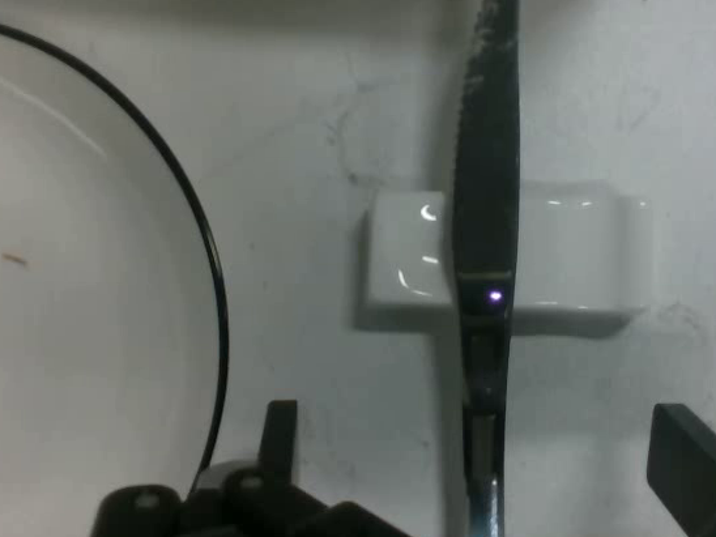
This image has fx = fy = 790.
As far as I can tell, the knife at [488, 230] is 19.7 cm from the camera.
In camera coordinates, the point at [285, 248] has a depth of 22.0 cm.
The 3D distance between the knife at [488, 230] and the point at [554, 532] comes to 8.1 cm.
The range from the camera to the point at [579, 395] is 21.2 cm.
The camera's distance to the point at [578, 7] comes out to 22.8 cm.
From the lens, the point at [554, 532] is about 20.7 cm away.
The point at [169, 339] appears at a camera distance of 21.5 cm.
